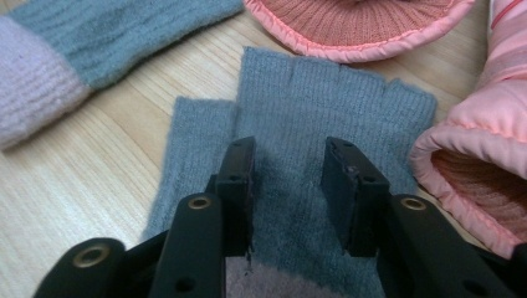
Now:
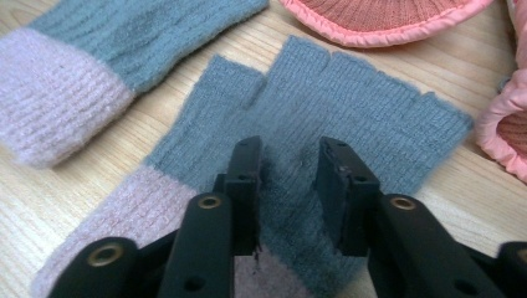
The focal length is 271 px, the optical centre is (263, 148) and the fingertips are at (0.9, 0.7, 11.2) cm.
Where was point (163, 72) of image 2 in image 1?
[120, 70]
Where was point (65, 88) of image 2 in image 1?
[19, 78]
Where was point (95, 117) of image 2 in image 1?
[43, 108]
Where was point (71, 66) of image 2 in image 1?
[30, 57]
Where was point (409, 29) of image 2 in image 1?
[369, 47]
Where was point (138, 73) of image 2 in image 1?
[95, 69]
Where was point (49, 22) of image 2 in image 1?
[26, 12]
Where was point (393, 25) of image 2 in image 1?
[355, 42]
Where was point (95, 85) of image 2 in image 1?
[48, 77]
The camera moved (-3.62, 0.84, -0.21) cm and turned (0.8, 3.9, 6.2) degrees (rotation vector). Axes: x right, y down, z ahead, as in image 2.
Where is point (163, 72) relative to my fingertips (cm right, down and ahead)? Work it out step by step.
In image 1: (120, 70)
Lens distortion: small
Without the rotation = (120, 70) rotated by (-0.8, -3.9, -6.2) degrees = (88, 88)
Disparity in x = 88 - 163 = -75 px
Pixels from centre = 88 - 263 = -175 px
Depth = (focal length * move right - pixels from centre * move ahead) / disparity = (271 * (-3.62) - (-175) * (-0.21)) / (-75) = (-981.02 - 36.75) / (-75) = -1017.77 / (-75) = 13.6 cm
Right of the camera = (x - centre x) * depth / focal length = (163 - 263) * 13.6 / 271 = -5.0 cm
Down from the camera = (y - centre y) * depth / focal length = (72 - 148) * 13.6 / 271 = -3.8 cm
Offset = (right, down, depth) - fingertips = (-5.0, -3.8, 13.6) - (0.9, 0.7, 11.2) = (-5.9, -4.5, 2.4) cm
Would the fingertips close on that exact spot? no
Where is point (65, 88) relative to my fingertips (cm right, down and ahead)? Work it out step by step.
In image 1: (19, 78)
Lens distortion: small
Without the rotation = (19, 78) rotated by (-0.8, -3.9, -6.2) degrees = (-22, 107)
Disparity in x = -22 - 65 = -87 px
Pixels from centre = -22 - 263 = -285 px
Depth = (focal length * move right - pixels from centre * move ahead) / disparity = (271 * (-3.62) - (-285) * (-0.21)) / (-87) = (-981.02 - 59.85) / (-87) = -1040.87 / (-87) = 12.0 cm
Right of the camera = (x - centre x) * depth / focal length = (65 - 263) * 12.0 / 271 = -8.8 cm
Down from the camera = (y - centre y) * depth / focal length = (88 - 148) * 12.0 / 271 = -2.7 cm
Offset = (right, down, depth) - fingertips = (-8.8, -2.7, 12.0) - (0.9, 0.7, 11.2) = (-9.7, -3.4, 0.8) cm
Would the fingertips close on that exact spot? no
